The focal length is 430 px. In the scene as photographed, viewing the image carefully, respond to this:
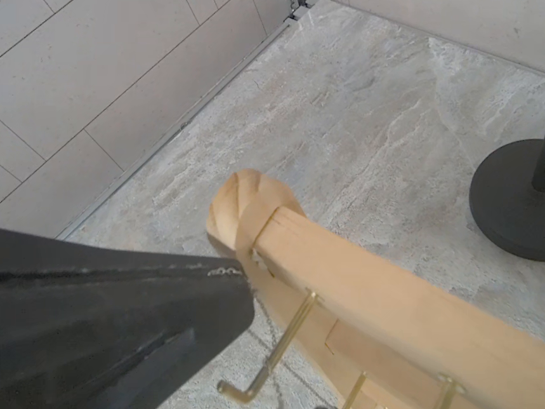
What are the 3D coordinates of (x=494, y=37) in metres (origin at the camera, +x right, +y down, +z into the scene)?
(0.266, -0.186, 0.483)

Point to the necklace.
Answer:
(271, 340)

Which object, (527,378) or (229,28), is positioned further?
(229,28)

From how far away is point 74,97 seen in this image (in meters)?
0.567

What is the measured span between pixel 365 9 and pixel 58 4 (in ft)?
1.332

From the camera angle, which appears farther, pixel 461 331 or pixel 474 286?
pixel 474 286

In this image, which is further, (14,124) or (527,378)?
(14,124)

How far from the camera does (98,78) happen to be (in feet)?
1.876

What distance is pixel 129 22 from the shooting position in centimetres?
56.2

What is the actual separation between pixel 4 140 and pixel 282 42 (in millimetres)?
379

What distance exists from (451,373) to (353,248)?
3.6cm

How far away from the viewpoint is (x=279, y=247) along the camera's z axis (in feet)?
0.404

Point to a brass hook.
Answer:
[242,395]

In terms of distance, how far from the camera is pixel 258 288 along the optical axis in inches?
5.21

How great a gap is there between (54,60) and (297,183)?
328 mm

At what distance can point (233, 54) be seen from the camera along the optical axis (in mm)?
684

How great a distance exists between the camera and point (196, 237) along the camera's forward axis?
0.496 metres

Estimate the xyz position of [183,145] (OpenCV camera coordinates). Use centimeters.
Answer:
(-11.7, -7.4, 57.9)

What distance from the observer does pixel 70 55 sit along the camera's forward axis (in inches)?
21.22
